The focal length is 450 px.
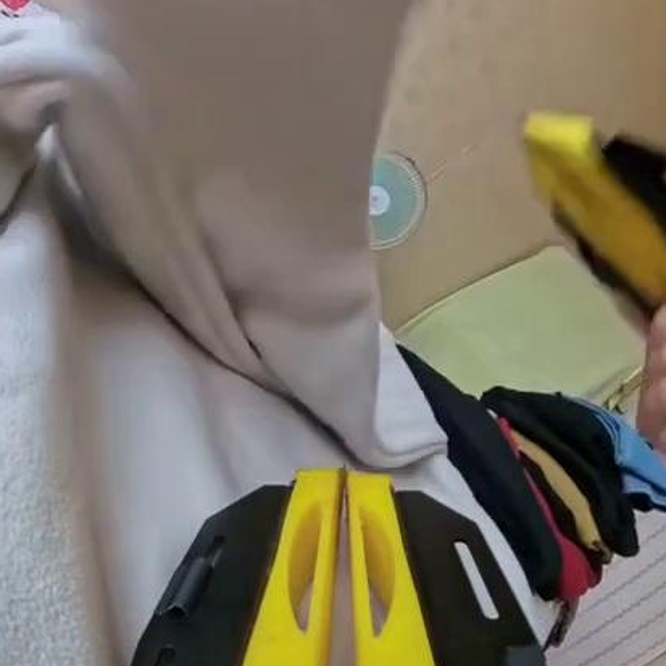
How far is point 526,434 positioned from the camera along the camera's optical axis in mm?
777

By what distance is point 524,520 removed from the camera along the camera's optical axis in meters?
0.497

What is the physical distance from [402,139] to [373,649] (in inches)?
77.09

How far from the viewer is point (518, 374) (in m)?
2.137

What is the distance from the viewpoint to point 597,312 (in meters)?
2.194

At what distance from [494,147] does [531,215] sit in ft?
1.719

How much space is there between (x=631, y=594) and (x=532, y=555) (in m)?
2.157

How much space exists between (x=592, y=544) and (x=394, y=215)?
4.256ft

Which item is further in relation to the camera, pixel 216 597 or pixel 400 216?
pixel 400 216

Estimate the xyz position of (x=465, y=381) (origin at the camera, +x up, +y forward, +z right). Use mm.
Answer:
(-219, 2202, 652)

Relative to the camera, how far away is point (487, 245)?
237.1cm

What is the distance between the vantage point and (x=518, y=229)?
236.0 centimetres

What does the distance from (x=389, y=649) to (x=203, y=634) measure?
33 millimetres

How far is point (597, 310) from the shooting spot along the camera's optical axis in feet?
7.215

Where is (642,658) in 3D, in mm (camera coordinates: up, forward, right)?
(-1593, 1625, 1697)

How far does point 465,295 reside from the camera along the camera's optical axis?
2483 millimetres

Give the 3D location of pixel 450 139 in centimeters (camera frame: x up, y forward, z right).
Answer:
(84.3, 188.0, 47.5)

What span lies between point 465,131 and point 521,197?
0.544m

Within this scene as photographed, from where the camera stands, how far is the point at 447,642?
0.064 metres
